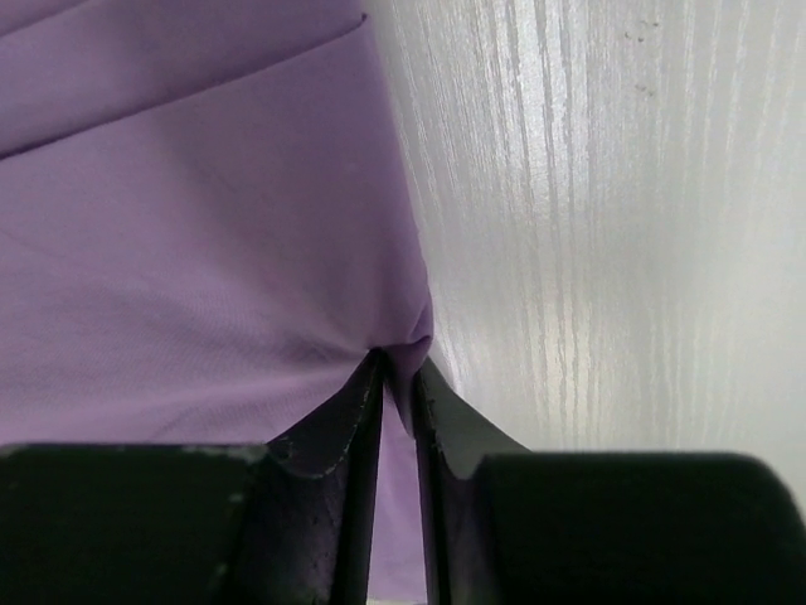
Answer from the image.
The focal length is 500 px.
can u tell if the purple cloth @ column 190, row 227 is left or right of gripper left
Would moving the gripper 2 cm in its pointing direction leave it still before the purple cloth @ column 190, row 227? nope
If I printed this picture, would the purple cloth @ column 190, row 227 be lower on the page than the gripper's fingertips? nope
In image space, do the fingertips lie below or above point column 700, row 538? above
